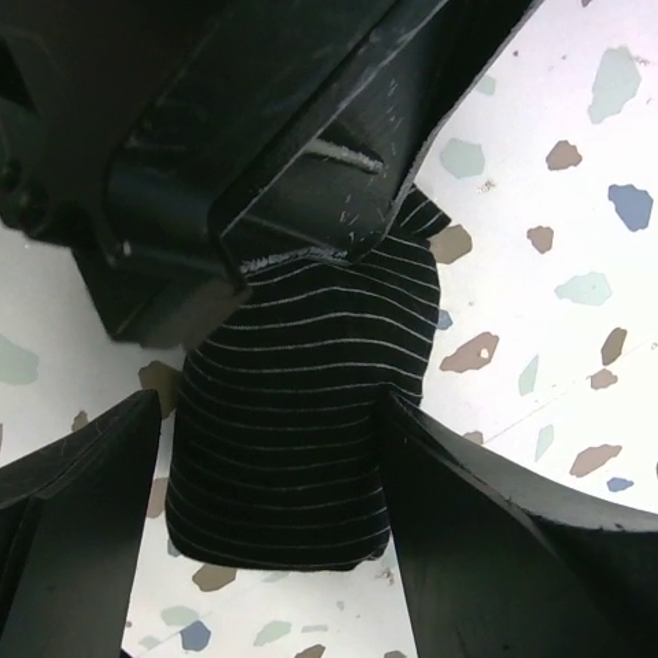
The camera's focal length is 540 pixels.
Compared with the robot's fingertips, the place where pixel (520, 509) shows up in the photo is lower.
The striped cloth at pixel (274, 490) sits 13.3 centimeters from the camera.
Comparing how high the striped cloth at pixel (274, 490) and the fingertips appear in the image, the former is lower.
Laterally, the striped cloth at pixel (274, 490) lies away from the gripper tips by 0.3 centimeters to the right.
